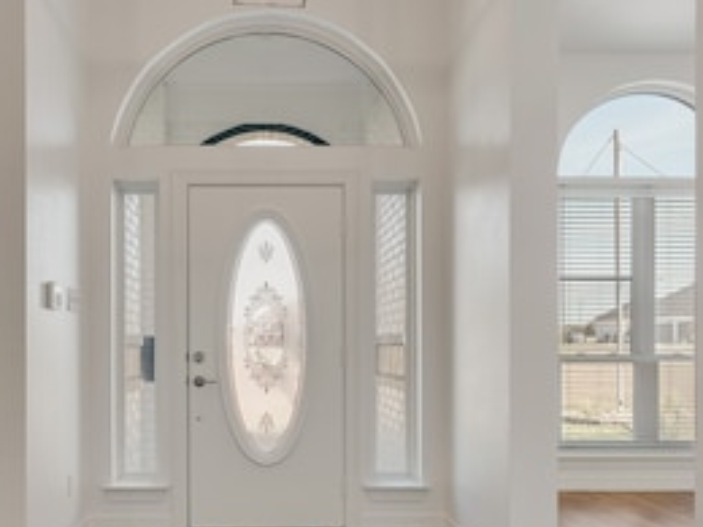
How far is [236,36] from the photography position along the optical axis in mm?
4964

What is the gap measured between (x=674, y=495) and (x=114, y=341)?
423 cm

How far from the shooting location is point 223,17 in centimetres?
476

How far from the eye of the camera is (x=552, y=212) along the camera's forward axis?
11.7ft

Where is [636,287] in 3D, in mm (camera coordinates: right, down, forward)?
(2196, 216, 6690)

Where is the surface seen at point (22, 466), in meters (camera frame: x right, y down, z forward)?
(-1.39, 0.86, 3.27)

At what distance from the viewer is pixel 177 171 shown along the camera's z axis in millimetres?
4745

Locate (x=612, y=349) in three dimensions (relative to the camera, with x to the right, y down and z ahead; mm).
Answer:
(2014, 702, 6640)

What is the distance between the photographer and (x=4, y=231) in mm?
3361

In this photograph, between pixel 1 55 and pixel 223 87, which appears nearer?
pixel 1 55

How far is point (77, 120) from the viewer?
14.4 ft

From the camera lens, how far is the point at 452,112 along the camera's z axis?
474 cm

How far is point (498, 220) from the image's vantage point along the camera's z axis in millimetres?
3750

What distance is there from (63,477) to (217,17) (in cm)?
269

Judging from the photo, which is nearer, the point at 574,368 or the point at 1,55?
the point at 1,55

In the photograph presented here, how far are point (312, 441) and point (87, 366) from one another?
1356 millimetres

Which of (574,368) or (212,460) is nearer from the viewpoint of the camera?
(212,460)

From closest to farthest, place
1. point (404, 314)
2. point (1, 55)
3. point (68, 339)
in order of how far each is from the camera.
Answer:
1. point (1, 55)
2. point (68, 339)
3. point (404, 314)

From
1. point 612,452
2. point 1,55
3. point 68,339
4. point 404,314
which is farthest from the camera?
point 612,452

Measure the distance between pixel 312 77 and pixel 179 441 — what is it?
230 cm

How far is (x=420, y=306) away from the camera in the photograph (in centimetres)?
481

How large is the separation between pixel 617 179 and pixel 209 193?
3.43 meters

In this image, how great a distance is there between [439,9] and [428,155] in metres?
0.84
